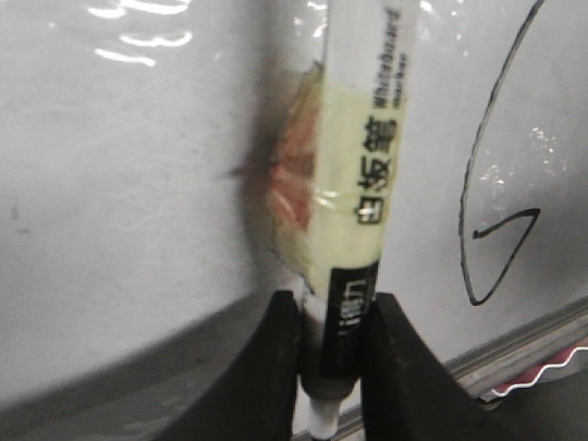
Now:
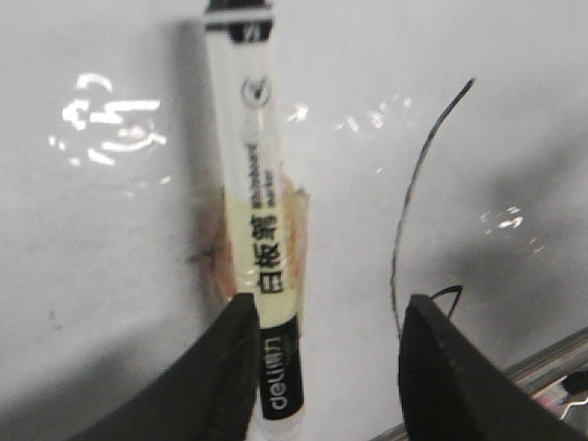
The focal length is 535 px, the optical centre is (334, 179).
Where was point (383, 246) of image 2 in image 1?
[457, 155]
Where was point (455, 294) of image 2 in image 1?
[531, 218]
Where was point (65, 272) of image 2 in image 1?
[35, 157]
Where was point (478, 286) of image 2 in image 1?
[555, 211]
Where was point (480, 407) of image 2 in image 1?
on the gripper
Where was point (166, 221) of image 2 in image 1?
[179, 96]
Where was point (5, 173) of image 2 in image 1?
out of view
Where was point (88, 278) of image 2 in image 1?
[70, 167]
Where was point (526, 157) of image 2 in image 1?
out of view
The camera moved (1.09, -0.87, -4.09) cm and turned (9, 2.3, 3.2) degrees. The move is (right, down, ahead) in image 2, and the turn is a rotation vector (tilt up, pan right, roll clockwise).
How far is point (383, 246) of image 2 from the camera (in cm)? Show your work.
In image 1: (457, 155)
Lens distortion: small
With the camera's turn undone = (457, 155) rotated by (-9, -2.3, -3.2) degrees = (436, 233)
Shift in x = 436 - 383 = 53 px
Pixels from centre = 436 - 334 = 102 px
Depth = (focal length * move right - pixels from centre * move ahead) / shift = (535 * 1.09 - 102 * (-4.09)) / 53 = (583.15 - (-417.18)) / 53 = 1000.33 / 53 = 18.9 cm
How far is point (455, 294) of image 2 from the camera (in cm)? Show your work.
In image 1: (531, 218)
Lens distortion: small
With the camera's turn undone = (531, 218) rotated by (-9, -2.3, -3.2) degrees = (515, 292)
Shift in x = 515 - 455 = 60 px
Pixels from centre = 515 - 334 = 181 px
Depth = (focal length * move right - pixels from centre * move ahead) / shift = (535 * 1.09 - 181 * (-4.09)) / 60 = (583.15 - (-740.29)) / 60 = 1323.44 / 60 = 22.1 cm
